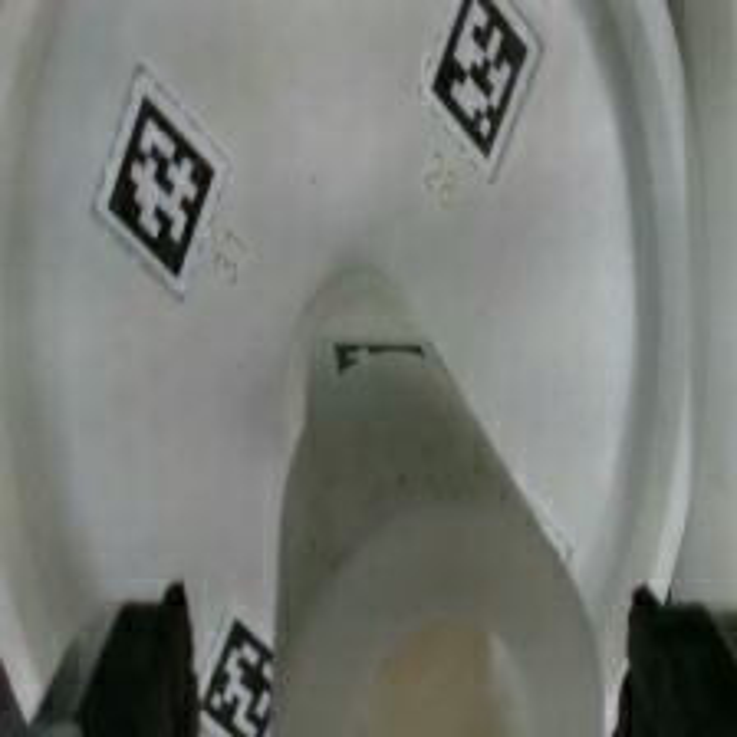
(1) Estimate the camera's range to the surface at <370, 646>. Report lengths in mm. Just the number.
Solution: 64
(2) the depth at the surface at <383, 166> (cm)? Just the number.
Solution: 14.7
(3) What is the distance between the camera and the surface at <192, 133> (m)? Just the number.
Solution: 0.138
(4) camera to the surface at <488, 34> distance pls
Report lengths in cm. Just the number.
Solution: 14.6
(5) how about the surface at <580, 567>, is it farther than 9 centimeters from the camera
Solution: yes
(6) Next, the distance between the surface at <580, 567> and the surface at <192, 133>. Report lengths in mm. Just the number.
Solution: 143
